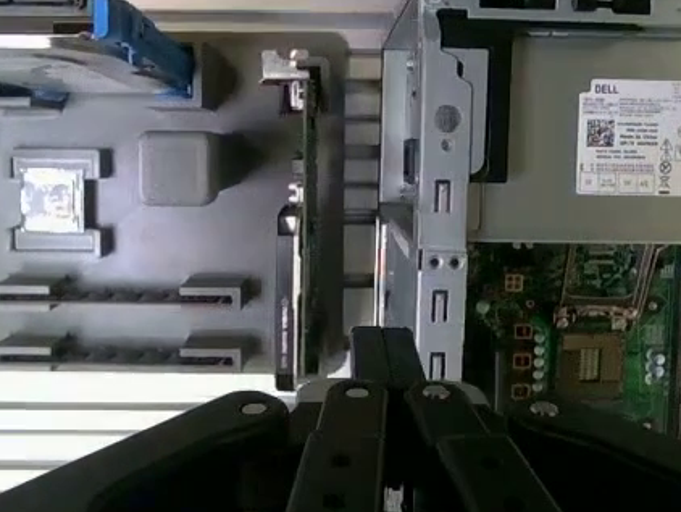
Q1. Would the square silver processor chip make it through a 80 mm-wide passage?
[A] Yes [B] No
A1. A

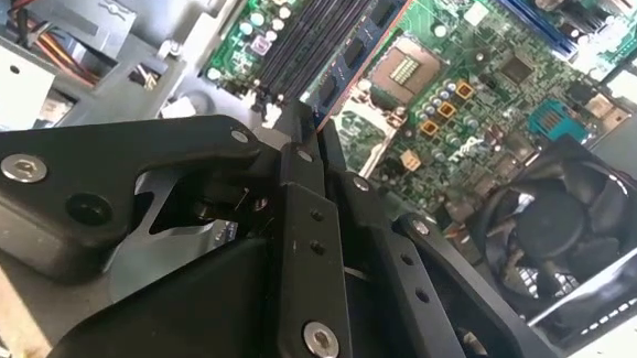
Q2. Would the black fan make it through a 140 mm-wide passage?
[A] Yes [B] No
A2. A

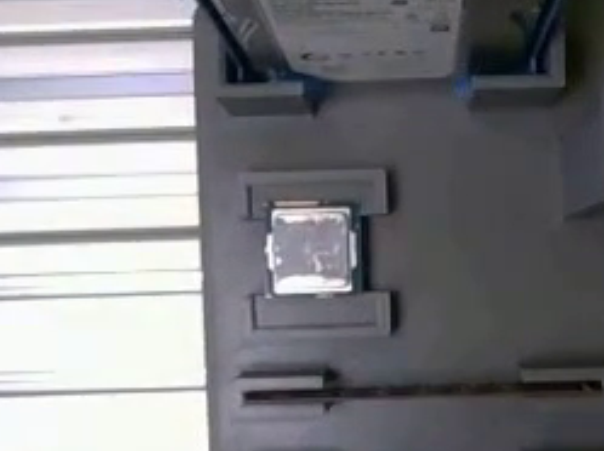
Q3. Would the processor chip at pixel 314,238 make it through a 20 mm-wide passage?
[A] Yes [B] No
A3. B

